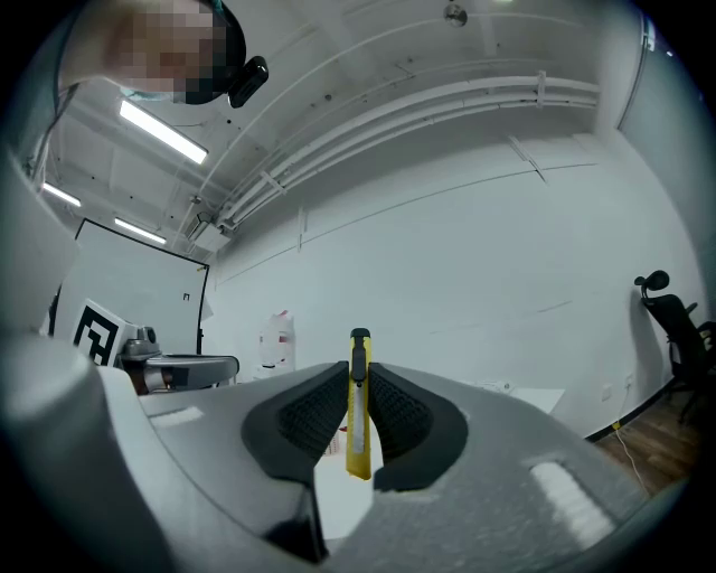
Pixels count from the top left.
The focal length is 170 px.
In camera coordinates, the point at (x=375, y=134) has a depth of 118 cm.
In camera coordinates, the point at (x=359, y=294) has a depth of 130 cm.
In camera coordinates, the point at (x=328, y=214) has a depth of 172 cm.
